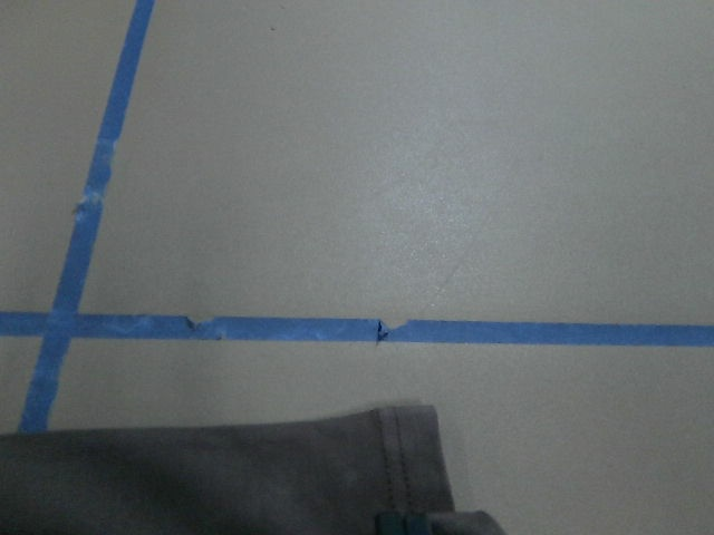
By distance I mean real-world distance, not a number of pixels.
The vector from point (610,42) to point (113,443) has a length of 0.35 metres.
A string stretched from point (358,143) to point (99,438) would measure 0.17 metres.
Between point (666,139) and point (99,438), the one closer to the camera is point (99,438).
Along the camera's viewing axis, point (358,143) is 0.26 metres out.
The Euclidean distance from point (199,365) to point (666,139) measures 0.27 metres.
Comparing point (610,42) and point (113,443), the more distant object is point (610,42).
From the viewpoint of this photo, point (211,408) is 0.19 metres away.
